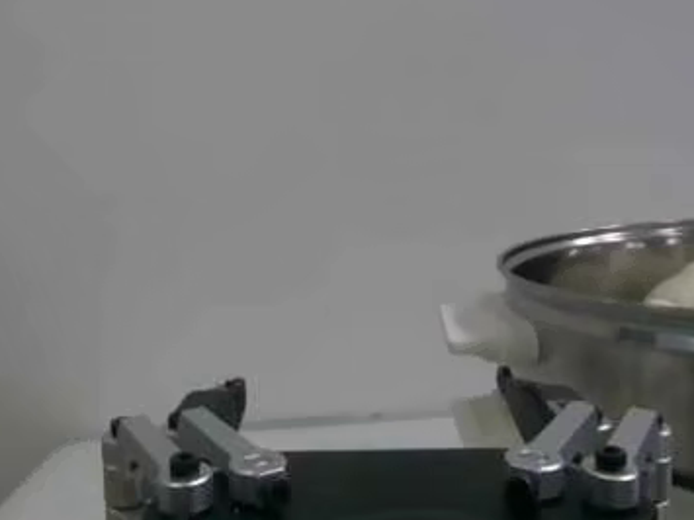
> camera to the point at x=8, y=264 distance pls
67.8 centimetres
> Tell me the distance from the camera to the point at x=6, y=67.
63.9 centimetres
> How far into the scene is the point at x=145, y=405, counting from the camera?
71.2 centimetres
